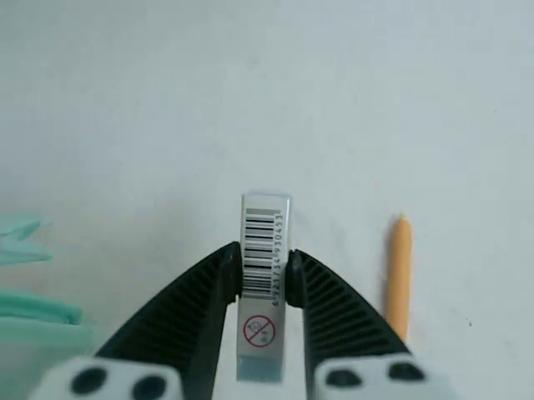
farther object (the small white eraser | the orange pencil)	the orange pencil
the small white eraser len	7 cm
